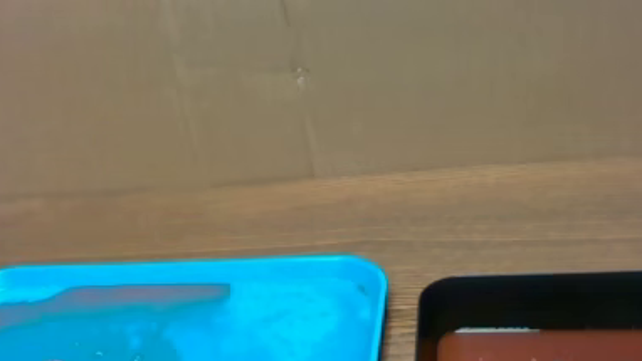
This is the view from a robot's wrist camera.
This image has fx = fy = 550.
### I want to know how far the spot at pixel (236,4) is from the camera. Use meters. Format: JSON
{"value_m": 0.602}

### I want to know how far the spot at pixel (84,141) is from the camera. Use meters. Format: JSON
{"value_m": 0.716}

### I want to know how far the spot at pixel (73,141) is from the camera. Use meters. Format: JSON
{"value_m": 0.719}

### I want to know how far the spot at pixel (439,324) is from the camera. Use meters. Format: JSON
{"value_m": 0.362}

